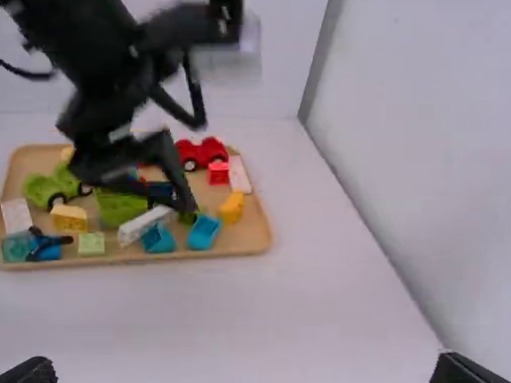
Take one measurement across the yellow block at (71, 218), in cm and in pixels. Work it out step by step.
Real size ≈ 4.7 cm
Edges: (52, 218), (87, 218)
Apparent size = 87 - 52 = 35 px
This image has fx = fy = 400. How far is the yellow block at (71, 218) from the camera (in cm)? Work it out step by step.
Depth = focal length · real size / apparent size = 400 · 4.7 / 35 = 53.7 cm
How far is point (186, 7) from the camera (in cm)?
24.8
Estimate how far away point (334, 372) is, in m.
0.46
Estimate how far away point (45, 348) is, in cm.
42.2
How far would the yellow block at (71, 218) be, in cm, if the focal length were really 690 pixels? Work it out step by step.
Depth = focal length · real size / apparent size = 690 · 4.7 / 35 = 92.7 cm
